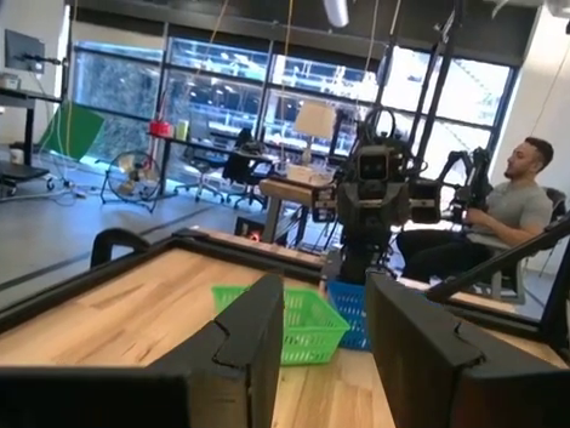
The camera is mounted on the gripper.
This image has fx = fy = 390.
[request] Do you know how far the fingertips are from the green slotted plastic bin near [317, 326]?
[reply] 37.7cm.
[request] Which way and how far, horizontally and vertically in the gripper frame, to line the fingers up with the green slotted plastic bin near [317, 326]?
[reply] Right 2.0cm, down 22.3cm.
